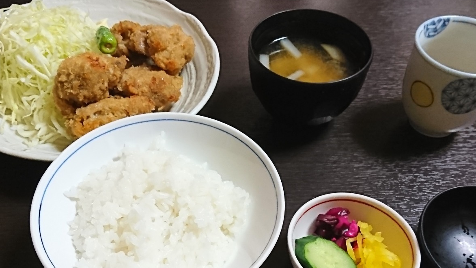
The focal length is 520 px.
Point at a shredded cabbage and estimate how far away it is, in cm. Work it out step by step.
Pixel: (31, 65)
Opposite edges: (17, 132), (41, 0)
Size in the image = sqrt((41 - 17)^2 + (132 - 0)^2) = 134 px
Actual size ≈ 10.5 cm
Distance = focal length * actual size / size in the image = 520 * 10.5 / 134 = 40.7 cm
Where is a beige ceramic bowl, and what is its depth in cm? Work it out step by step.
Pixel: (378, 222)
Opposite edges: (294, 217), (418, 267)
Size in the image = sqrt((418 - 294)^2 + (267 - 217)^2) = 134 px
Actual size ≈ 8.3 cm
Distance = focal length * actual size / size in the image = 520 * 8.3 / 134 = 32.2 cm
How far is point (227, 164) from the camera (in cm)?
34.5
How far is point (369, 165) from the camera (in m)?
0.387
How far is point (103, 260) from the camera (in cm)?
29.2
